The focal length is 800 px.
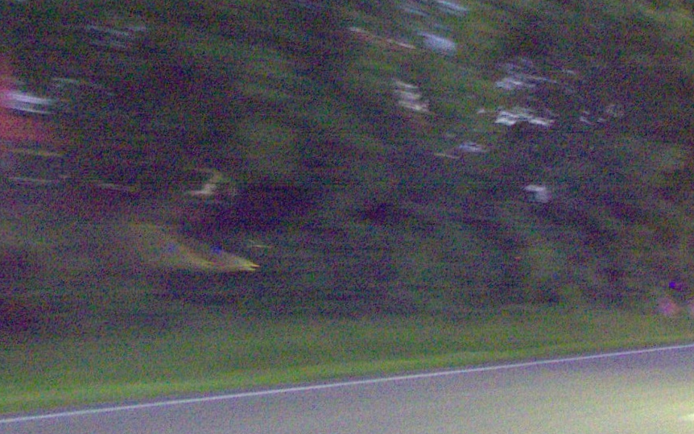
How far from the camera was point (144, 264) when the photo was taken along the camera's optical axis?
1356 cm

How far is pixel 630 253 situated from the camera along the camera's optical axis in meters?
19.7

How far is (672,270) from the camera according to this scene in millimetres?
21491

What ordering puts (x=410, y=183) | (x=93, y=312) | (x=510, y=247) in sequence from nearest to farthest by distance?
(x=93, y=312)
(x=410, y=183)
(x=510, y=247)

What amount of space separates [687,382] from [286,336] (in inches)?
233

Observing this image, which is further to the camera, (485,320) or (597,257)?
(597,257)

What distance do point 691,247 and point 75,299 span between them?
57.5 ft

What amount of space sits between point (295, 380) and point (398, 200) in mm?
7168

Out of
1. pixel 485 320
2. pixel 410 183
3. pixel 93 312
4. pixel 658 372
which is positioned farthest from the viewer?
pixel 410 183

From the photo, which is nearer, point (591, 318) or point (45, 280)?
point (45, 280)

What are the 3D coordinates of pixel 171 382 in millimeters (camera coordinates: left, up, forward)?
(2160, -1981, 10187)

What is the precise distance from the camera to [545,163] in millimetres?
20044

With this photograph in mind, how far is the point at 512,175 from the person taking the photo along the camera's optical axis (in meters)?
19.7

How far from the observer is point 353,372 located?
405 inches

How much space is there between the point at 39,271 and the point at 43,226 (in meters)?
0.74

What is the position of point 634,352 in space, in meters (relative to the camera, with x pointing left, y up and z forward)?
(-4.58, -2.06, 12.19)

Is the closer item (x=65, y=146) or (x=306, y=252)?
(x=65, y=146)

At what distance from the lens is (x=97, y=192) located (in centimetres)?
1510

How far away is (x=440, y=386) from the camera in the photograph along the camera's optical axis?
912 cm

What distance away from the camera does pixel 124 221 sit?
13.3 meters

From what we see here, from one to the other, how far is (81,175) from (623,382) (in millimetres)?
9172

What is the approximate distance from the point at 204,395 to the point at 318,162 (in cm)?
707

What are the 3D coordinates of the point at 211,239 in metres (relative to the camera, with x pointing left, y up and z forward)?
(2.31, -0.39, 14.28)
